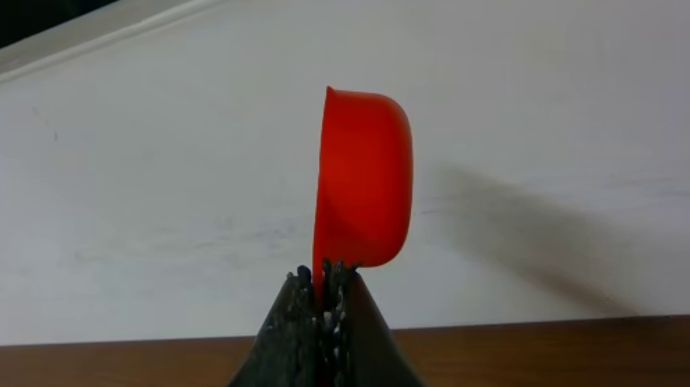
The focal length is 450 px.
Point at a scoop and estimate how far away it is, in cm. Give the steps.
Pixel: (364, 194)
Edge pixels: (318, 186), (410, 193)
Apparent span = sqrt((410 - 318)^2 + (193 - 186)^2) = 92 px
Actual span: about 2.3 cm
Distance = focal length * actual span / apparent span = 450 * 2.3 / 92 = 11.2 cm
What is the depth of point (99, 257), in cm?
51.4
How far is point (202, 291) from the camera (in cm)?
50.4
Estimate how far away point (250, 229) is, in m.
0.437
